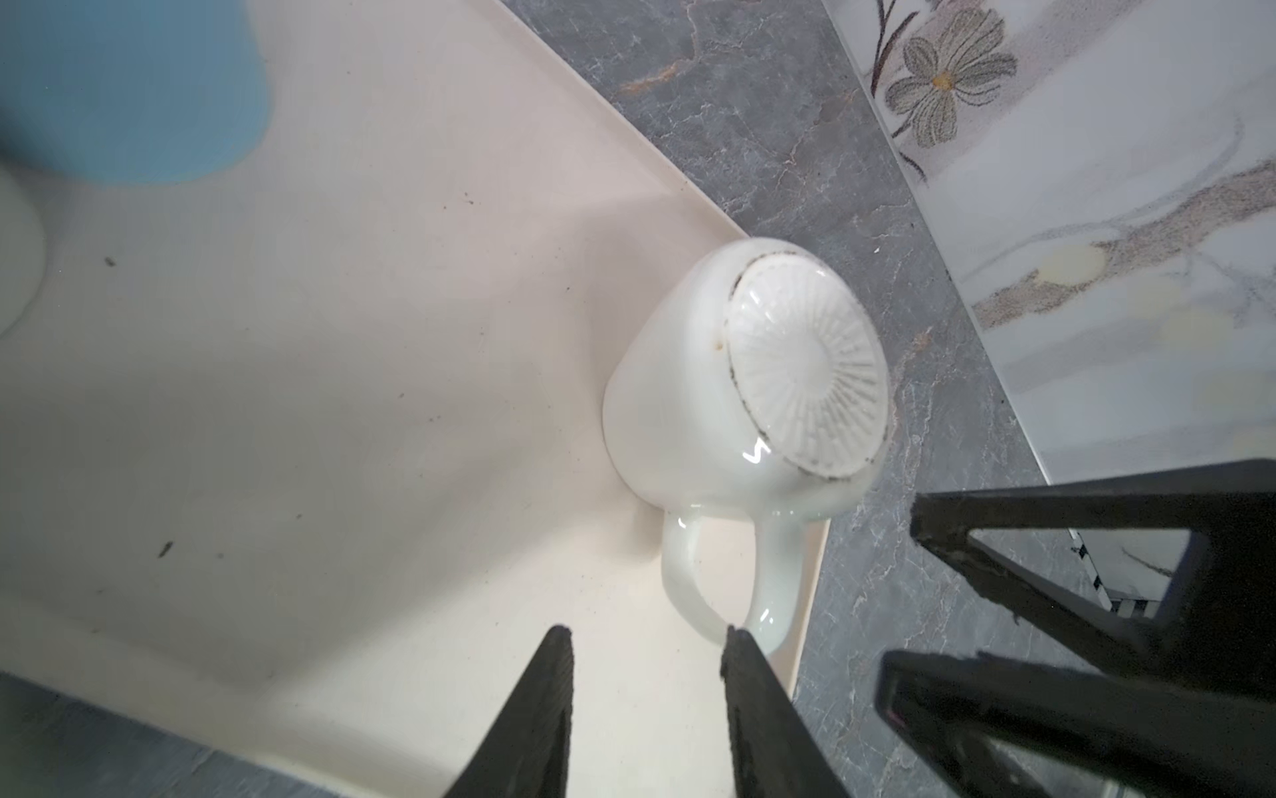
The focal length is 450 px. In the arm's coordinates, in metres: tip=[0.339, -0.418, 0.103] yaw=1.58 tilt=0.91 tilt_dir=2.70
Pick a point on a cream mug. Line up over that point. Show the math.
Cream mug: at (746, 400)
Where the gripper would land: (534, 608)
Gap right in the picture ≈ 0.024 m
Gap up in the picture ≈ 0.053 m
Picture right, in the arm's axes = (cos(yaw), sin(yaw)) = (cos(1.58), sin(1.58)) = (-0.009, 1.000)
Picture up, in the arm's axes = (-sin(yaw), cos(yaw)) = (-1.000, -0.009)
Move = gap right × picture right + gap up × picture up = 0.024 × (-0.009, 1.000) + 0.053 × (-1.000, -0.009) = (-0.053, 0.024) m
Target = tip + move = (0.339, -0.418) + (-0.053, 0.024) = (0.286, -0.394) m
Length of the move = √((-0.053)² + 0.024²) = 0.058 m
Already lined up (within 0.02 m)? 0.058 ≥ 0.02, so no
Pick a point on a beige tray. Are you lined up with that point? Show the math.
Beige tray: at (316, 503)
Where the gripper would land: (534, 608)
Gap right in the picture ≈ -0.073 m
Gap up in the picture ≈ 0.033 m
Picture right, in the arm's axes = (cos(yaw), sin(yaw)) = (cos(1.58), sin(1.58)) = (-0.009, 1.000)
Picture up, in the arm's axes = (-sin(yaw), cos(yaw)) = (-1.000, -0.009)
Move = gap right × picture right + gap up × picture up = -0.073 × (-0.009, 1.000) + 0.033 × (-1.000, -0.009) = (-0.032, -0.073) m
Target = tip + move = (0.339, -0.418) + (-0.032, -0.073) = (0.307, -0.491) m
Length of the move = √((-0.032)² + (-0.073)²) = 0.080 m
Lined up (within 0.02 m)? 0.080 ≥ 0.02, so no
